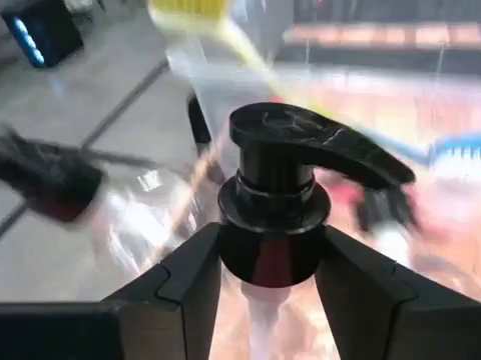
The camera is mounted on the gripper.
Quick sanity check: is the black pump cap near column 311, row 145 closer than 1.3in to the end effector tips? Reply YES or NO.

NO

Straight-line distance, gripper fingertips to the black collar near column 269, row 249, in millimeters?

25mm

